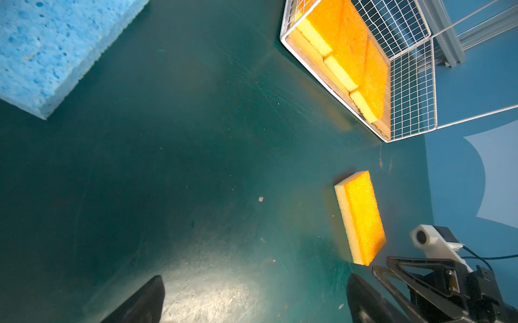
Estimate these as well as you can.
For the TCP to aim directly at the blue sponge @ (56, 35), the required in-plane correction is 0.115m to the left and 0.106m up.
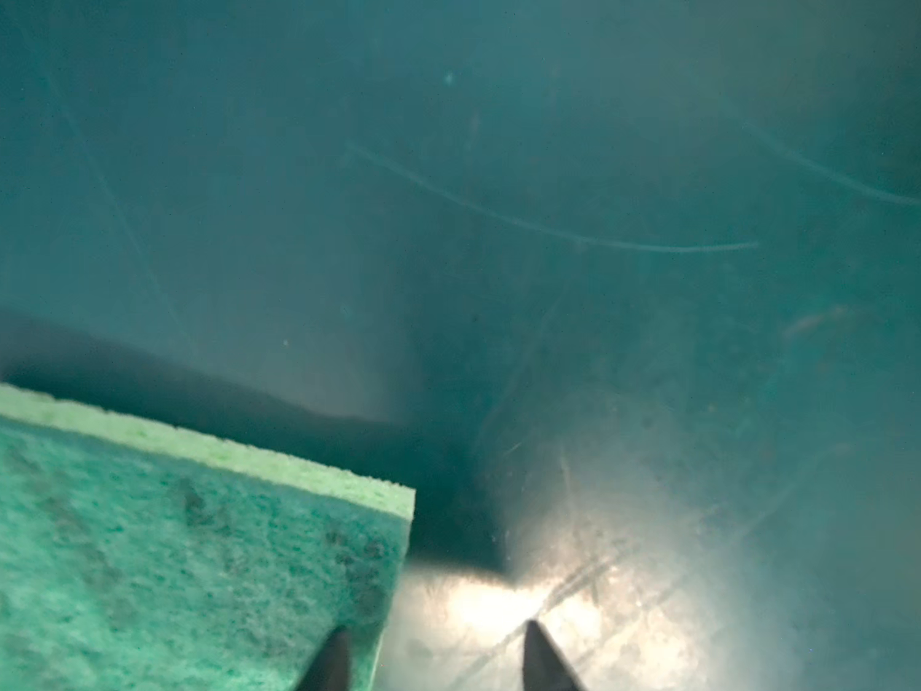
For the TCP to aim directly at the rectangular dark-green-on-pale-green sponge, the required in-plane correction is 0.070m to the left and 0.015m up.
